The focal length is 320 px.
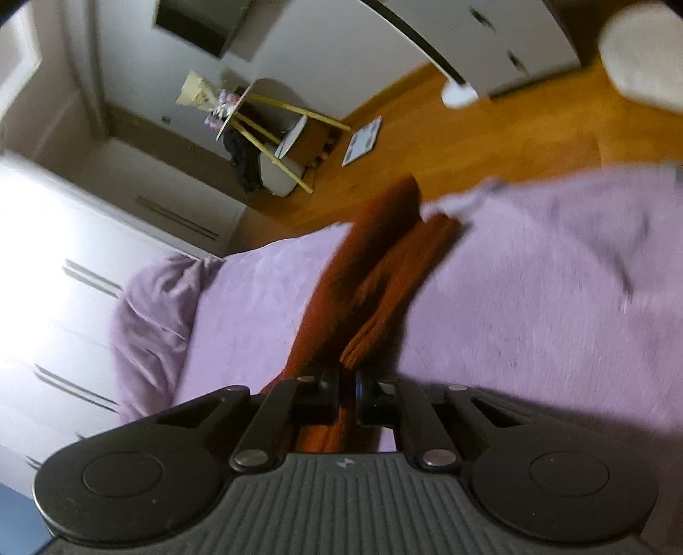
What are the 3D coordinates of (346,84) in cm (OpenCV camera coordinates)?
(0.5, -115.0, 150.8)

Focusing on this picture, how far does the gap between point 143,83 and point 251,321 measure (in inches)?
106.16

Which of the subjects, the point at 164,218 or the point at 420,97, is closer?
the point at 420,97

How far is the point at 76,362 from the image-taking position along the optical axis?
1582 mm

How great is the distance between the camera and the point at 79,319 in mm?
1615

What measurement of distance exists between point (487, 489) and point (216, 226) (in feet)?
12.80

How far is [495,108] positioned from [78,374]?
279.2 cm

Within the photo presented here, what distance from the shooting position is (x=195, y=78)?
143.5 centimetres

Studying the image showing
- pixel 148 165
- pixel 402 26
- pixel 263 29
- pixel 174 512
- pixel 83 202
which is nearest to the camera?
pixel 174 512

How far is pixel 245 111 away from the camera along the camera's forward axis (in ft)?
5.93

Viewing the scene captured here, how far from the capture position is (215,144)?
257.0cm

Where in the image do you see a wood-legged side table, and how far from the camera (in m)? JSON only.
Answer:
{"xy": [273, 127], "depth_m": 2.019}

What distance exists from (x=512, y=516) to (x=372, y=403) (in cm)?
5.8

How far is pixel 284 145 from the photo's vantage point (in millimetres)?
1896

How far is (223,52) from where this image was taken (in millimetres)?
1321

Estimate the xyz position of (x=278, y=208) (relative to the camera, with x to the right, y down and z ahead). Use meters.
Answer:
(-0.550, -0.670, 2.500)

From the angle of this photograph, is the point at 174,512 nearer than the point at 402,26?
Yes

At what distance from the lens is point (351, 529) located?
0.128 ft
